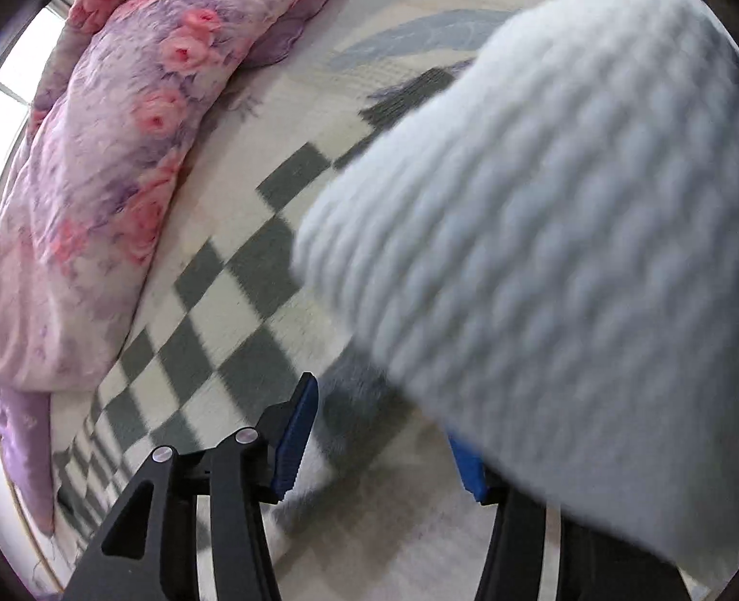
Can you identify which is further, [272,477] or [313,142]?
[313,142]

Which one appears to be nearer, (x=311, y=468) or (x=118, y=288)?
(x=311, y=468)

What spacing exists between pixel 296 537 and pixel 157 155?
0.840 feet

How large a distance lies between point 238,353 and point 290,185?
9.5cm

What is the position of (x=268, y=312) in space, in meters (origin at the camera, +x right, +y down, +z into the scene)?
(-0.050, 0.006, 0.140)

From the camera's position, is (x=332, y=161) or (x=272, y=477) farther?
(x=332, y=161)

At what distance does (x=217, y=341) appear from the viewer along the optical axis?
0.476ft

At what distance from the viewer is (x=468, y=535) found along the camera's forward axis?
9.8 centimetres

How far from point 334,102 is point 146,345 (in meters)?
0.205

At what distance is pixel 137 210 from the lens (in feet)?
0.516

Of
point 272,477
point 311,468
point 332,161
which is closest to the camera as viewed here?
point 272,477

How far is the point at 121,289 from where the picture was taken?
16.4cm

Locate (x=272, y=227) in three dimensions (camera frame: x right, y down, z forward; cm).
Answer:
(-5.2, -3.9, 15.0)

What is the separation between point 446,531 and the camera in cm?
10.1

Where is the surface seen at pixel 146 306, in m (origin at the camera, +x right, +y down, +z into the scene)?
(-0.158, 0.003, 0.168)

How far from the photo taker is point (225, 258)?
0.155 m

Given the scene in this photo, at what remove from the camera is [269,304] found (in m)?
0.141

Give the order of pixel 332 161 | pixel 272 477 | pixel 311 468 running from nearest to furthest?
pixel 272 477
pixel 311 468
pixel 332 161

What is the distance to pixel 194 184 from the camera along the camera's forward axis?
17.7 centimetres

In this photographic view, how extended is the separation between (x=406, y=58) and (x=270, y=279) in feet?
0.585

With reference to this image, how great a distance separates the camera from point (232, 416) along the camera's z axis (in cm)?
13.4

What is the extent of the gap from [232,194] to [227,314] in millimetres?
76

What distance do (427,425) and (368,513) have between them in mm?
52
